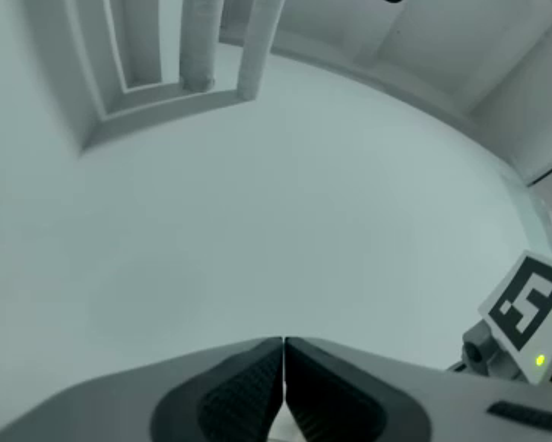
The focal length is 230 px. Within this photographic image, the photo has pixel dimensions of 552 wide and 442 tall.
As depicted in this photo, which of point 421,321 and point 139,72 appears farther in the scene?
point 139,72

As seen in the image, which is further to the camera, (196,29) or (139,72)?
(139,72)

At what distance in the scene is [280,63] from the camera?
42.88 inches

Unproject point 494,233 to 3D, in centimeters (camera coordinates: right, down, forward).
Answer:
(124.9, 5.8, 100.5)

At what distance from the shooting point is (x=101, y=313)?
0.416 metres

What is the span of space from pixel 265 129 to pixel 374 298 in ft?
2.210

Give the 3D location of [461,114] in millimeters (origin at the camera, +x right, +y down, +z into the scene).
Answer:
(2158, -1272, 2111)

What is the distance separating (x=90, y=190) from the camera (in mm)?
527

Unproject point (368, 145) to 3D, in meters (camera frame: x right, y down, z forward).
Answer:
(0.406, -0.338, 0.944)

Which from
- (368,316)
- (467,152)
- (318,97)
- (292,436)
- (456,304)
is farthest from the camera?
(467,152)

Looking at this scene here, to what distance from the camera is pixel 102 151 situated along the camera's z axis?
589mm

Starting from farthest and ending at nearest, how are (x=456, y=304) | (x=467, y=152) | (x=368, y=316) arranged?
1. (x=467, y=152)
2. (x=456, y=304)
3. (x=368, y=316)

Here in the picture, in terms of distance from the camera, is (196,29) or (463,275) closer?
(196,29)

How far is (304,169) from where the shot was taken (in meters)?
0.764

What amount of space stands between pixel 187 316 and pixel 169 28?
0.977 metres

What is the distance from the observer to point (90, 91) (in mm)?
544

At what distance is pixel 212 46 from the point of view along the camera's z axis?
2.275 feet

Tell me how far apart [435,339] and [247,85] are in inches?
44.66

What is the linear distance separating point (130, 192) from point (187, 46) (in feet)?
1.802

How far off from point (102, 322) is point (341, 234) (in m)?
0.669

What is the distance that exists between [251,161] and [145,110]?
43.0 cm

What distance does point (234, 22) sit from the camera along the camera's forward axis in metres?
1.477

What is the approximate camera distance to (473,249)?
86.8 centimetres
